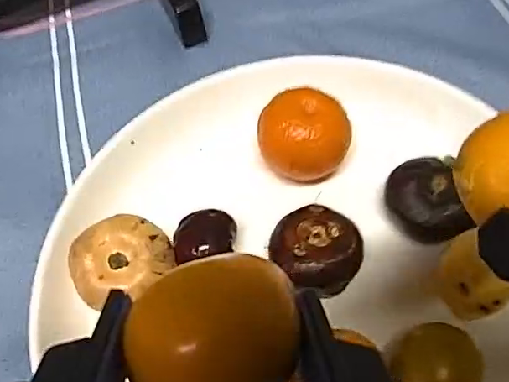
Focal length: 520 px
**Question:** Would pulling the tangerine @ 304,145 toward the dark orange persimmon-like fruit @ 210,341 mean dragging it to the right in the image?
**Answer:** no

**Question:** Rebuilding this photo as paper cutout layers, should the dark orange persimmon-like fruit @ 210,341 be placed in front of the tangerine @ 304,145?
**Answer:** yes

**Question:** Seen from the reverse side of a transparent slide of this photo, which side of the dark orange persimmon-like fruit @ 210,341 is the tangerine @ 304,145 on: right or left?
**Answer:** left

